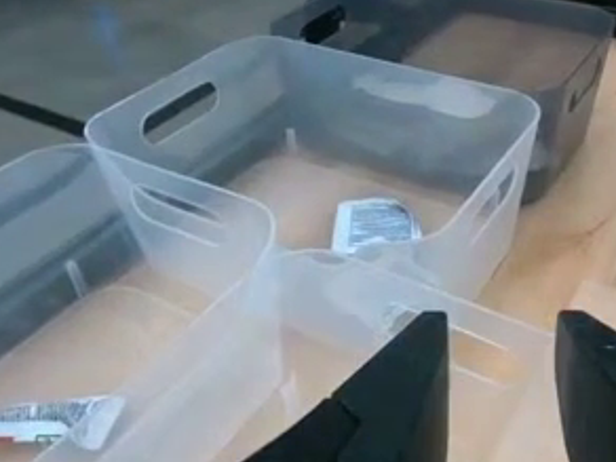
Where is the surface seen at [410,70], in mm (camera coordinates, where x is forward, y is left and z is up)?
(382, -58, 91)

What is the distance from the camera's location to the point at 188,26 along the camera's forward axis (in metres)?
2.92

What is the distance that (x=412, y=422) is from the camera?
6.8 centimetres

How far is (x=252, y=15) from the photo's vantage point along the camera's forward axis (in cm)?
297.3

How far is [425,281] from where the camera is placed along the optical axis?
0.27m

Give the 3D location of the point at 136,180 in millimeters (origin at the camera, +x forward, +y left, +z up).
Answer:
(337, 77, 24)

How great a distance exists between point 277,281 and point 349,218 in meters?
0.12

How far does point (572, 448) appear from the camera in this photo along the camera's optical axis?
9.1 cm

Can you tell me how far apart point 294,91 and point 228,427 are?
22.7 cm

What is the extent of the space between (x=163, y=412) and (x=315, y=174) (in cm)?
22.0

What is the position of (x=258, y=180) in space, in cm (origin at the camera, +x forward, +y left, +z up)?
(44.2, 2.9, 3.2)

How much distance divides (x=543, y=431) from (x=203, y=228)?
0.571 feet

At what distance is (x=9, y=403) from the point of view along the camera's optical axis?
0.33 meters

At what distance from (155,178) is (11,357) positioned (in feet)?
0.36

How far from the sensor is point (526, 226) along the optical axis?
38.2 centimetres

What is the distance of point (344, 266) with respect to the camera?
0.868ft

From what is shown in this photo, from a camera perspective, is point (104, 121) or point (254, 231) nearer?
point (254, 231)

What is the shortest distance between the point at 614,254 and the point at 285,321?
0.18m

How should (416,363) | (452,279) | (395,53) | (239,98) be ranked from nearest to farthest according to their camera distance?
(416,363) < (452,279) < (239,98) < (395,53)

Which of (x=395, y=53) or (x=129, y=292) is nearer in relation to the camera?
(x=129, y=292)

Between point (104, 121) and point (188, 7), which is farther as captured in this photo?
point (188, 7)

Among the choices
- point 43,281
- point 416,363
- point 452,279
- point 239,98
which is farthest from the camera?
point 239,98

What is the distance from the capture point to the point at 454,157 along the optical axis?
0.40 metres
